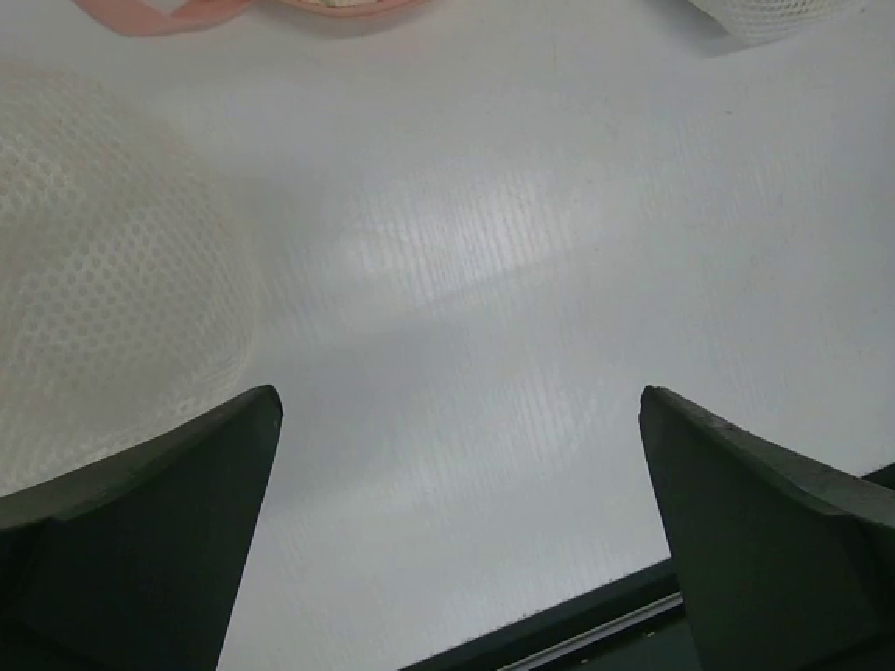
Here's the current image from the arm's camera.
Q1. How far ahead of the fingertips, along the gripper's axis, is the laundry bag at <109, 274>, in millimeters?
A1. About 56 millimeters, forward only.

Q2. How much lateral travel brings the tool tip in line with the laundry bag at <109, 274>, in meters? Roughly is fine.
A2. 0.11 meters left, roughly.

